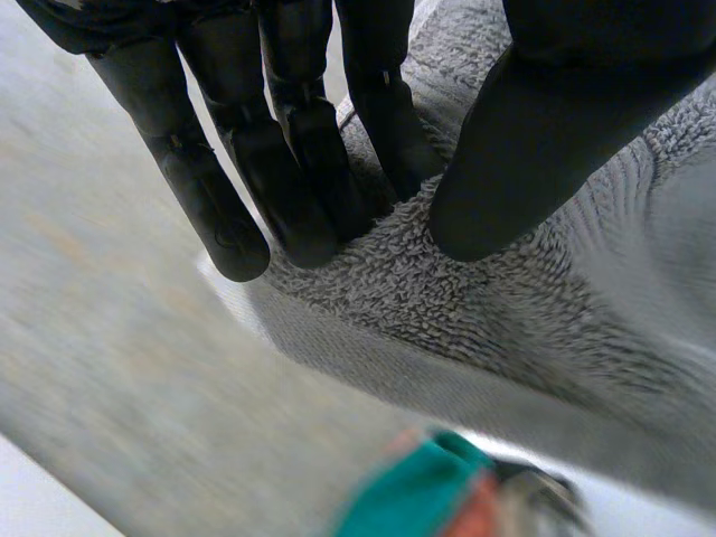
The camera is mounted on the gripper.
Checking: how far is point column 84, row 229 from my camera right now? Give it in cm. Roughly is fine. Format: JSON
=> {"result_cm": 59}
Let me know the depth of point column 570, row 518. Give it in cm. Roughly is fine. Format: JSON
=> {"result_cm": 36}
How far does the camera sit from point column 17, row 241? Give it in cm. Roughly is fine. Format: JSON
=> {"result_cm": 57}
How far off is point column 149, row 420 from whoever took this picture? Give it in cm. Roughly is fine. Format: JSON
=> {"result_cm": 59}
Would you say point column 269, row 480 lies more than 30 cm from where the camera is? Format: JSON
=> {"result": true}
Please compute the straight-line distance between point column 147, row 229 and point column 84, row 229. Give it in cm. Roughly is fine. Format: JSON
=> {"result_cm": 8}
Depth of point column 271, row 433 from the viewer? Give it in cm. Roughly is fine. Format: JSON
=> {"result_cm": 61}
